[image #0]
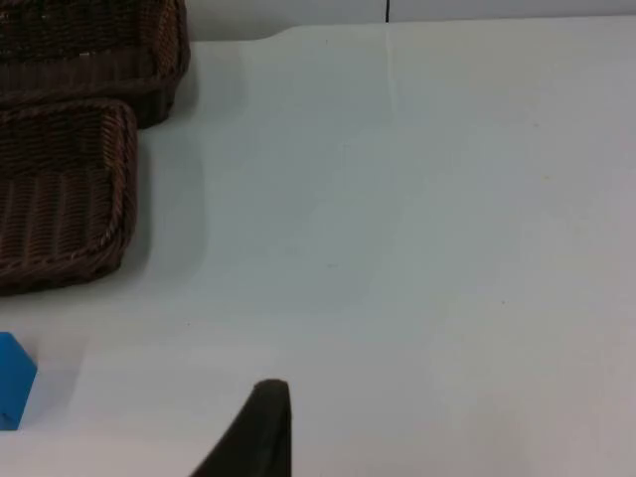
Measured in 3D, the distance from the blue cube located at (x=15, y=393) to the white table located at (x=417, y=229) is 32.7 centimetres.
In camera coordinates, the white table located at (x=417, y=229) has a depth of 51.5 centimetres.
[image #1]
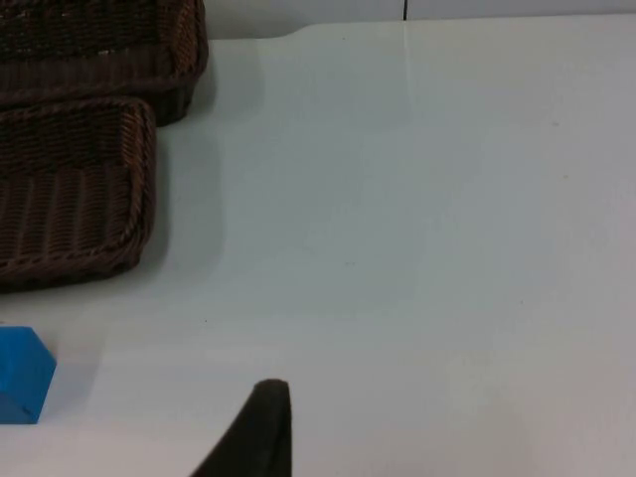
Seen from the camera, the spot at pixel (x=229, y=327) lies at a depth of 45.9 centimetres.
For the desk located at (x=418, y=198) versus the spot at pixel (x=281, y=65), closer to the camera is the desk located at (x=418, y=198).
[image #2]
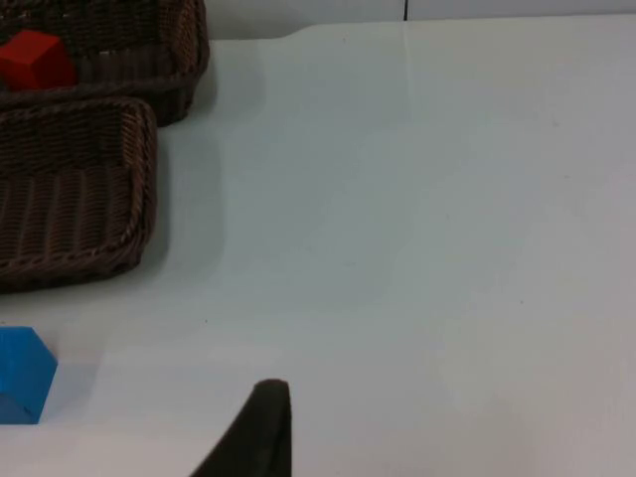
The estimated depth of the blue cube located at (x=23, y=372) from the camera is 39.8 centimetres.
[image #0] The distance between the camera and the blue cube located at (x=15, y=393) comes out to 41.1 centimetres.
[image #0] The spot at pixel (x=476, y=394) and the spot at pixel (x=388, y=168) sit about 23.5 centimetres from each other.
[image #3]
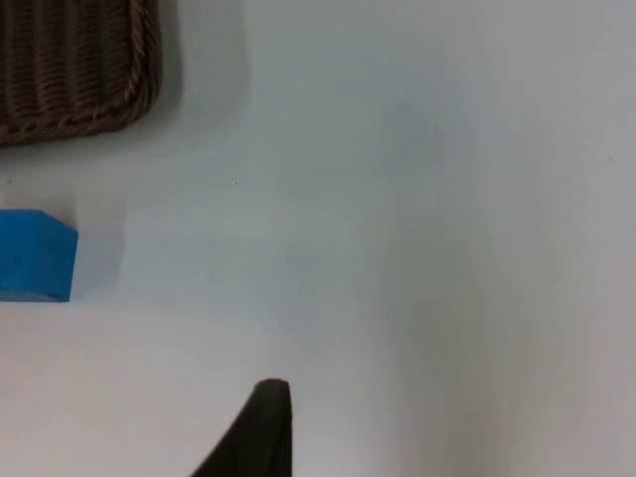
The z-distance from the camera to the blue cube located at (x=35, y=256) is 35.4 centimetres.
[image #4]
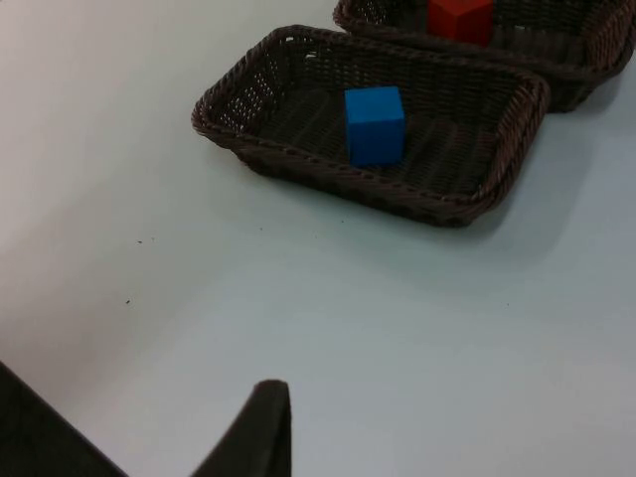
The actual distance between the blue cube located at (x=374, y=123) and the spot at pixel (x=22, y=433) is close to 36.2 centimetres.
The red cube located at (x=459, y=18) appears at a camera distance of 61.9 centimetres.
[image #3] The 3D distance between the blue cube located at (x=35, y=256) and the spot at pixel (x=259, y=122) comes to 16.6 centimetres.
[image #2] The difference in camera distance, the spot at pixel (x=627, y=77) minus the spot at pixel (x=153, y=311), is 16.2 centimetres.
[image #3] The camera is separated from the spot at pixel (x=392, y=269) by 38.0 centimetres.
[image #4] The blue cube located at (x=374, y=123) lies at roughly 52.7 centimetres from the camera.
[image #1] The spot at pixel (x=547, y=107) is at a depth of 61.0 centimetres.
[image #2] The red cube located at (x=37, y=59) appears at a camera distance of 58.4 centimetres.
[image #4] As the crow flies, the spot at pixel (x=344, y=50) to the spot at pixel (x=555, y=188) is 25.0 centimetres.
